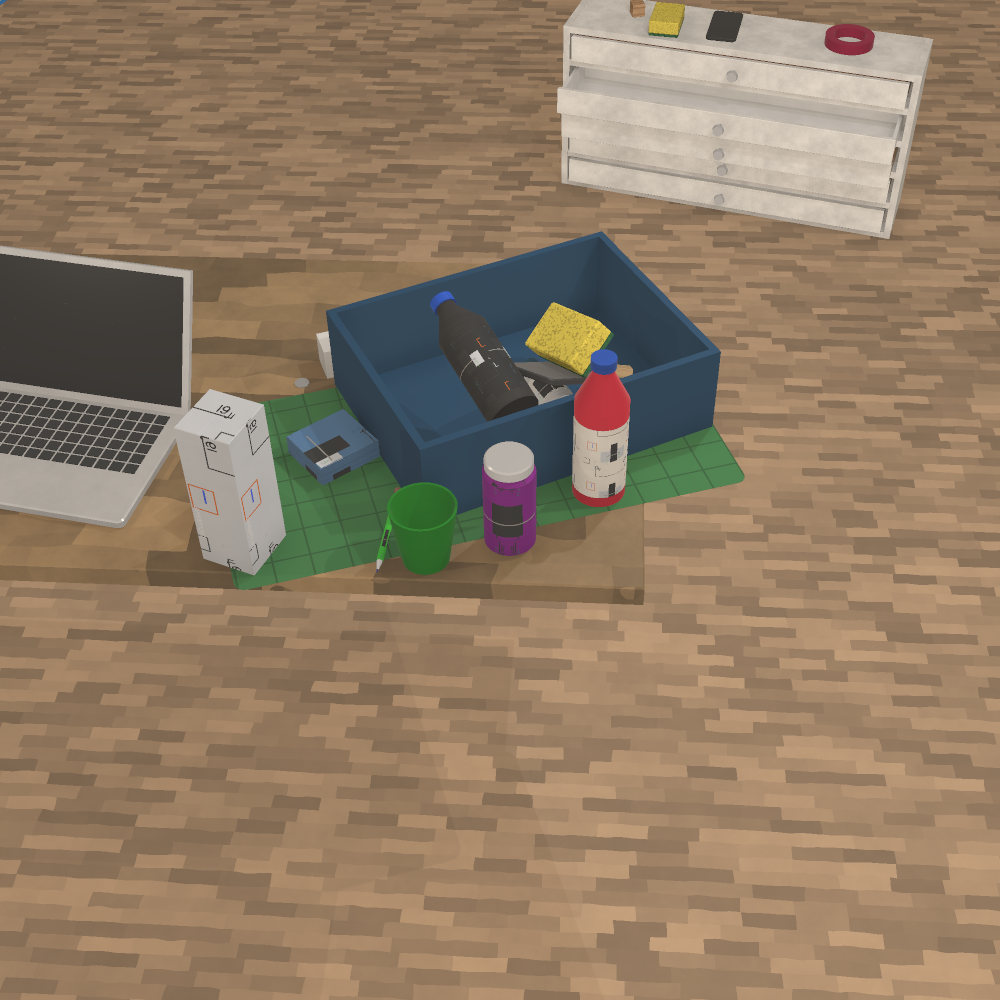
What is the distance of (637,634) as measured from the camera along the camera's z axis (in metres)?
2.576

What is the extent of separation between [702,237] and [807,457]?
838 mm

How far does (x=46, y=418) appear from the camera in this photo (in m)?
1.813

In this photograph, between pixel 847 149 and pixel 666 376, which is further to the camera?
pixel 847 149

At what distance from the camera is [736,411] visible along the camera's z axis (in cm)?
303.0

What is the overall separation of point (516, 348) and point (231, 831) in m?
0.949

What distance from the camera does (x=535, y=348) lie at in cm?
179.6

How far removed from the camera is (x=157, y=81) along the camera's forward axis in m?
4.172

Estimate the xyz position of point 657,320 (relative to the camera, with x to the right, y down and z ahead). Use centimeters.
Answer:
(20.4, -23.2, 182.2)

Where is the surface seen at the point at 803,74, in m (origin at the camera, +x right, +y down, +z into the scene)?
(0.708, -0.993, 3.284)

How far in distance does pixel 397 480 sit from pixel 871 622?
1.206 metres

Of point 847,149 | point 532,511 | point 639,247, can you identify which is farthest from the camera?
point 639,247

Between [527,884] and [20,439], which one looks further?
[527,884]

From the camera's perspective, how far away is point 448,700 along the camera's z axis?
2.473 m

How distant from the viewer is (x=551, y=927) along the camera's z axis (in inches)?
84.71

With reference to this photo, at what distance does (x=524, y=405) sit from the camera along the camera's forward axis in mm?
1661

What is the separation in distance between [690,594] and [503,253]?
47.32 inches
